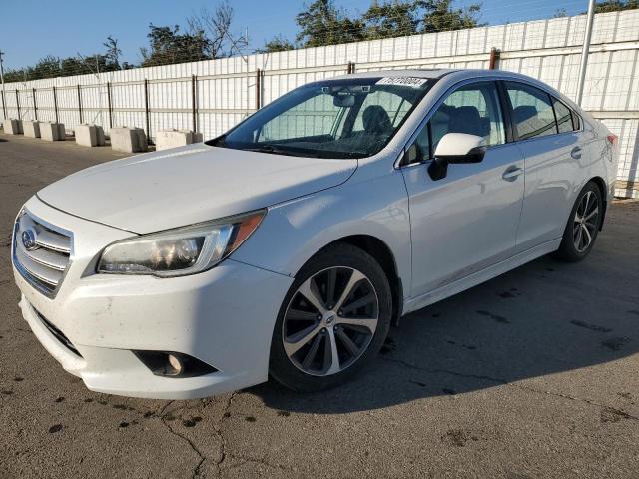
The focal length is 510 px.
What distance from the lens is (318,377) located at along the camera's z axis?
8.36 feet

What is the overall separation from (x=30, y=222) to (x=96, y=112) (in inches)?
948

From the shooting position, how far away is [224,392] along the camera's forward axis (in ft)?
7.23

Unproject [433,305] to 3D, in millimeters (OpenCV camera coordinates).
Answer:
(854, 496, 3791)

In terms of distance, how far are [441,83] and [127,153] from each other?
16210 mm

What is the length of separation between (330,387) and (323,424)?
0.89 feet

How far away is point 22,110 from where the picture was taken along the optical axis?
32.9m

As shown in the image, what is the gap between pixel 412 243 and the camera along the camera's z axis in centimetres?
281

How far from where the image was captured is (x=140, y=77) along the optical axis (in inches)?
802

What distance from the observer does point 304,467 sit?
210 centimetres

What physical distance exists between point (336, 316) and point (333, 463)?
2.35 feet

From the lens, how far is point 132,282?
81.4 inches

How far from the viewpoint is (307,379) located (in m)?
2.51

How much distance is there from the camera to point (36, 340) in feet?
10.5

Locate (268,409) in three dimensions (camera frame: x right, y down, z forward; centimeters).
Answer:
(-25, 84, 250)

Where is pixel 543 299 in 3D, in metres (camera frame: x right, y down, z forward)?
(1.73, 0.47, 3.91)

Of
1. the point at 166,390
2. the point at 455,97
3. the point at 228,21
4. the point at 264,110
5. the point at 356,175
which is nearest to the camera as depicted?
the point at 166,390

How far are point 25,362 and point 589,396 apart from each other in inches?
123

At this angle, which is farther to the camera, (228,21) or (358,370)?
(228,21)

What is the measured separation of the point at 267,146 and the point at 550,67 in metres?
7.68

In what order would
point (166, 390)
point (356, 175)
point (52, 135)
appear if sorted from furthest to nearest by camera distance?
1. point (52, 135)
2. point (356, 175)
3. point (166, 390)

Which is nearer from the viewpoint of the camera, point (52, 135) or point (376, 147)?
point (376, 147)
